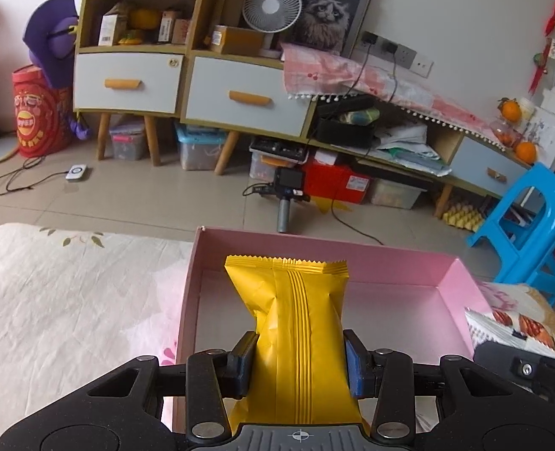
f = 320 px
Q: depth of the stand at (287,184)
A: 0.862 metres
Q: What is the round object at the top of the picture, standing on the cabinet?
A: An electric fan
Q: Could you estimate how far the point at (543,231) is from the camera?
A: 0.763 metres
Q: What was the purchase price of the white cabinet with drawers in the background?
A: The photo cannot show its price.
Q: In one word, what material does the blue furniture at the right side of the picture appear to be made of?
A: Plastic
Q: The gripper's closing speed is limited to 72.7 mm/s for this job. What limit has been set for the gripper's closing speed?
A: 72.7 mm/s
